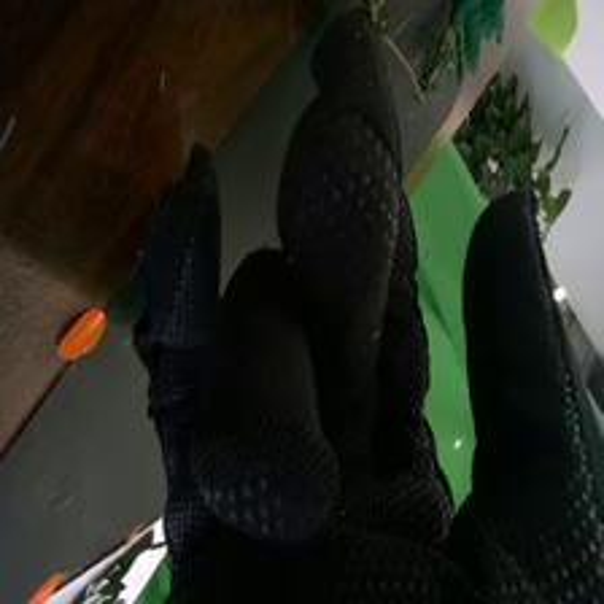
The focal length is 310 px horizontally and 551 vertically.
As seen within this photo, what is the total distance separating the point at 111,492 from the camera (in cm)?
20.0

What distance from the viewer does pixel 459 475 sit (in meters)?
1.084

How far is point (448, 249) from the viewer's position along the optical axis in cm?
113.4

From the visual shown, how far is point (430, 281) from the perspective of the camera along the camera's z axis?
1150mm

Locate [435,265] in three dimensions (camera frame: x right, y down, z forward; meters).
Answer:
(0.492, -0.072, 1.147)

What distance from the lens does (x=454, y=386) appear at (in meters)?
1.102

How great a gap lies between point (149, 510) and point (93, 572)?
45 millimetres

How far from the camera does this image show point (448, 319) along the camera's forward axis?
1.117 metres

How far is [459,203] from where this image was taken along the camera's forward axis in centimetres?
113.3

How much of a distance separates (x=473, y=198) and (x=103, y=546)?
1.222m

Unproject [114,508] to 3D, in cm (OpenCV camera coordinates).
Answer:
(-13.3, 8.2, 21.1)

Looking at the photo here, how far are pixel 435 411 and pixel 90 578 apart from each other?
110.5 cm

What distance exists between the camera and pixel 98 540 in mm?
211

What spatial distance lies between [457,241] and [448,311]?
15.1 centimetres

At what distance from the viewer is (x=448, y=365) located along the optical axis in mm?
1111

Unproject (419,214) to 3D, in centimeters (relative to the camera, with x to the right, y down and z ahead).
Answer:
(44.3, -18.6, 118.0)
